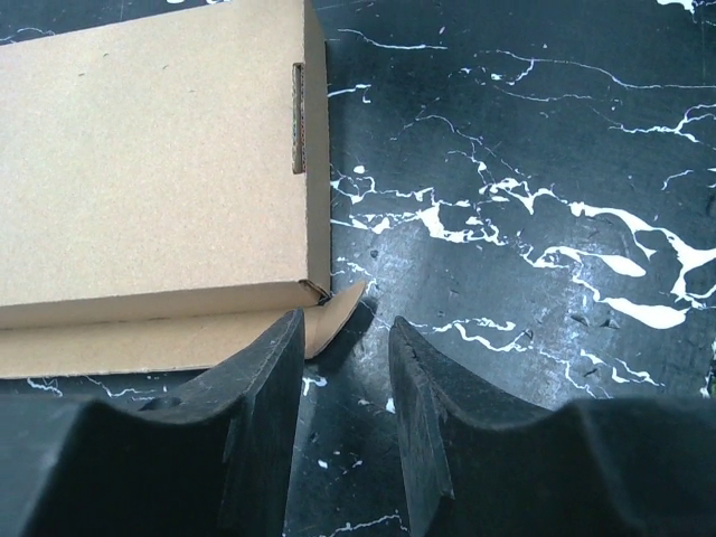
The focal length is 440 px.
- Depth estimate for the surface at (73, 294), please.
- 6.4 in
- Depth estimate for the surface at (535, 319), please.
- 6.4 in
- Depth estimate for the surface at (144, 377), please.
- 7.2 in
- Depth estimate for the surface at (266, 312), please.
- 6.7 in
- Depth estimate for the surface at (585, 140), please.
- 7.0 in
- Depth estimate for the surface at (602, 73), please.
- 7.2 in
